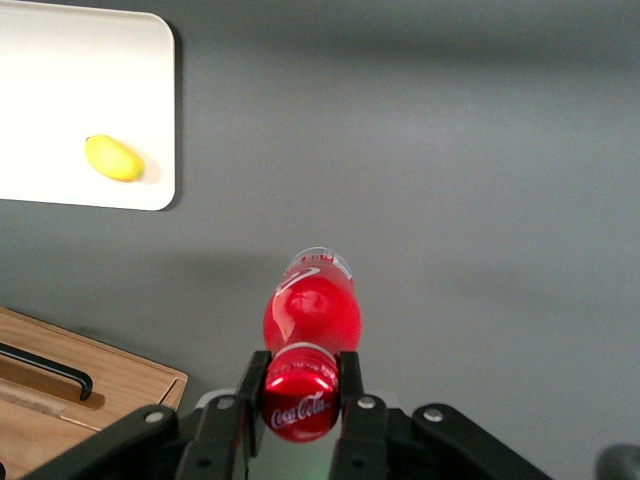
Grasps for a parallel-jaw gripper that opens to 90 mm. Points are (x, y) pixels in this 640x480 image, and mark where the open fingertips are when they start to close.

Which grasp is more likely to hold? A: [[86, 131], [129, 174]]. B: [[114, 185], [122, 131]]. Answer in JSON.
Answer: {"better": "B", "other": "finger_hits_object"}

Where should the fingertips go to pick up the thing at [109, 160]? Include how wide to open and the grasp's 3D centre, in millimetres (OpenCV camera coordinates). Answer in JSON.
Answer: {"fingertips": [[103, 178], [130, 140]], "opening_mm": 68, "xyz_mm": [-296, -116, 546]}

